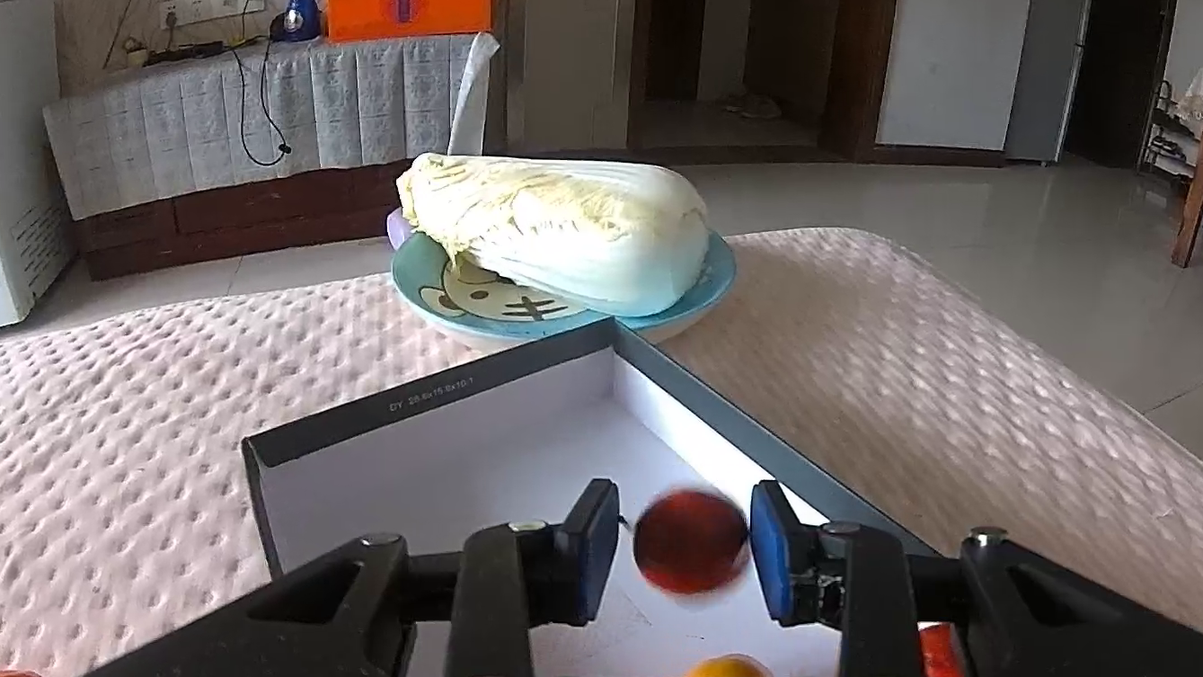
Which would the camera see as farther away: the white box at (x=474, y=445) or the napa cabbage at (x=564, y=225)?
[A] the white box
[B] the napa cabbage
[B]
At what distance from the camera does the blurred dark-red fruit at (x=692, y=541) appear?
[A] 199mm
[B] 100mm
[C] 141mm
[C]
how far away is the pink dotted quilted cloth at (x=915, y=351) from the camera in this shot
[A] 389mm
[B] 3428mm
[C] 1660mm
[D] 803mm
[A]
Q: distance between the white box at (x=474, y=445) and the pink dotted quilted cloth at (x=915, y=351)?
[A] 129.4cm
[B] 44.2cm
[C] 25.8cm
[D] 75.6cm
[C]
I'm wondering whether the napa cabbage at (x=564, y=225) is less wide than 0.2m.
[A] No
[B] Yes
[B]
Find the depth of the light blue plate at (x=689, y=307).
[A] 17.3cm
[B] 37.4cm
[B]
